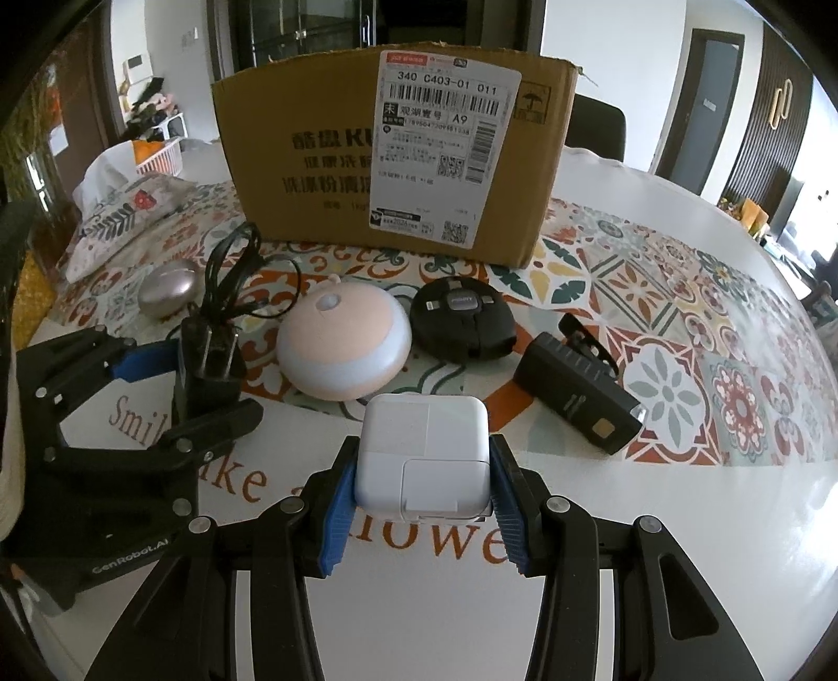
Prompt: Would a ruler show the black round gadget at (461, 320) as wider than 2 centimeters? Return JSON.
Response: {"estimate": true}

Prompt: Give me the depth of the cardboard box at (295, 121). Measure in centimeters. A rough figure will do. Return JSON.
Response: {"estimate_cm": 15}

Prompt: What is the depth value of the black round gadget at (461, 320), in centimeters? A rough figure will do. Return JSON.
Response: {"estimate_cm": 16}

